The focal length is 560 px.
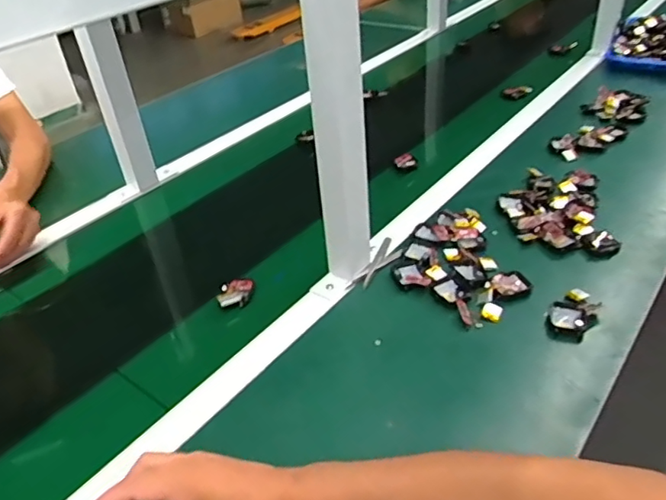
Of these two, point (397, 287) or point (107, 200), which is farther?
point (107, 200)

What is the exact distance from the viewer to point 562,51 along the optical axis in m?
1.17

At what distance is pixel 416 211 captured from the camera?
176.0cm

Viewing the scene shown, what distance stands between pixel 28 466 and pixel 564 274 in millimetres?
997

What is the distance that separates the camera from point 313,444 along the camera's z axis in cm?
55.2

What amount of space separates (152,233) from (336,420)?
561 mm

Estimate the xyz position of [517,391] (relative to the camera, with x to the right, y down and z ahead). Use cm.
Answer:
(17.8, 13.7, 53.8)

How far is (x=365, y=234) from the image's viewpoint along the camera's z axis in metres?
0.66

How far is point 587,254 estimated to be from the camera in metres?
0.68

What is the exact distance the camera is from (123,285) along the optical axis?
137.4 cm

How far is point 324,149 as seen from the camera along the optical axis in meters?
0.60

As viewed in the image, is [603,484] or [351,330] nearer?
[603,484]

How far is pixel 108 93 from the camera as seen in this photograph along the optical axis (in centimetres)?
81.3

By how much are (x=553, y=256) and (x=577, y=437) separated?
25.0 centimetres

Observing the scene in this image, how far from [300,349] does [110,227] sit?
80.1 centimetres

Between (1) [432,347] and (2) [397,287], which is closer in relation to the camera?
(1) [432,347]

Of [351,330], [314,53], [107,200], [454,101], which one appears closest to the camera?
[314,53]

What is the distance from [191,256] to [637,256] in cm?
70.8

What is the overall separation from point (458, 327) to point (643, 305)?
0.19 metres

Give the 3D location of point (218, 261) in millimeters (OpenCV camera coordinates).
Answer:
(-209, 21, 1017)

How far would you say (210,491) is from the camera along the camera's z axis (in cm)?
39.1

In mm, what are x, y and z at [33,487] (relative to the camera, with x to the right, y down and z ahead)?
(-558, 442, 1037)

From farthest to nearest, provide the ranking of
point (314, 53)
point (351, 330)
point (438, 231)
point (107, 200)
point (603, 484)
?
point (107, 200) → point (438, 231) → point (351, 330) → point (314, 53) → point (603, 484)
